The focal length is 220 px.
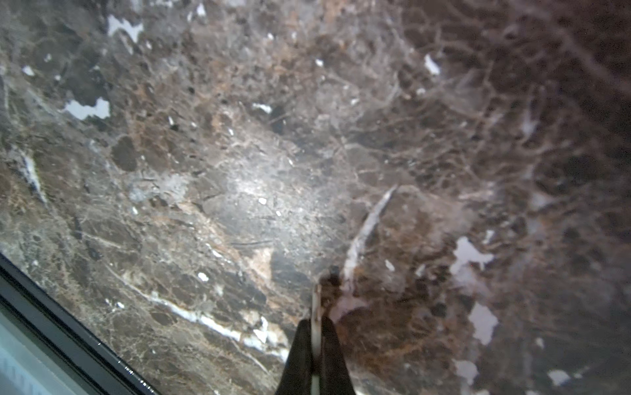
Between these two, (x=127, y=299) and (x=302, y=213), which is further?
(x=127, y=299)

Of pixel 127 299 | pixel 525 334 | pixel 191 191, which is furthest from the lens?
pixel 127 299

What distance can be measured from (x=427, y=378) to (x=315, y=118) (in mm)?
105

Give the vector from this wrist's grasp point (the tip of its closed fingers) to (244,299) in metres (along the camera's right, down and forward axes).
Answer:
(-0.032, -0.008, 0.013)

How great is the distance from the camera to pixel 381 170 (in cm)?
7.7

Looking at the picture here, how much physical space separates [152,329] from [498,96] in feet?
0.63

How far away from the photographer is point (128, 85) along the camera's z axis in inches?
3.91

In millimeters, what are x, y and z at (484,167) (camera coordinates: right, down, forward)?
(53, -11, 69)

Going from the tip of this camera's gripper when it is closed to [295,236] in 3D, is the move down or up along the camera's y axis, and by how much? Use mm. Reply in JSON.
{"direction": "up", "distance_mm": 38}

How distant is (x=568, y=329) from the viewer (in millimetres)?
71

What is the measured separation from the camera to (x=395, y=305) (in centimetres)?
8.6

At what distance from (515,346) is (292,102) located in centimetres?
11.3

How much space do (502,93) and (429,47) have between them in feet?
0.08

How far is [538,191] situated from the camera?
66 mm

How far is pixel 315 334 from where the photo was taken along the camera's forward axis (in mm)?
83

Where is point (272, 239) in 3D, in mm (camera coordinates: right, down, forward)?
(-17, 14, 96)

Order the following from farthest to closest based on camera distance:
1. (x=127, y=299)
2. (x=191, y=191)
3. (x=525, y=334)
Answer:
(x=127, y=299) → (x=191, y=191) → (x=525, y=334)

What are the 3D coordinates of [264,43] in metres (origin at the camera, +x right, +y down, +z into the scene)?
(-0.017, -0.054, 0.079)

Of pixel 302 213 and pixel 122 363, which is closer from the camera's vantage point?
pixel 302 213

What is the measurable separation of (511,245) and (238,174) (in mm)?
101

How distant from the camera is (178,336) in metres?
0.13

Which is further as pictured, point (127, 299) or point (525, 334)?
point (127, 299)

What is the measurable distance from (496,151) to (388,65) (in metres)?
0.04

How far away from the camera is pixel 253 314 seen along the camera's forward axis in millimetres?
108

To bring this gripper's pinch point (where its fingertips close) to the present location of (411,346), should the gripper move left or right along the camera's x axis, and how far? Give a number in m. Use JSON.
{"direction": "right", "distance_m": 0.040}

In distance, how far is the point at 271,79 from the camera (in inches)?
3.19

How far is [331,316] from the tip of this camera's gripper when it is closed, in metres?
0.01
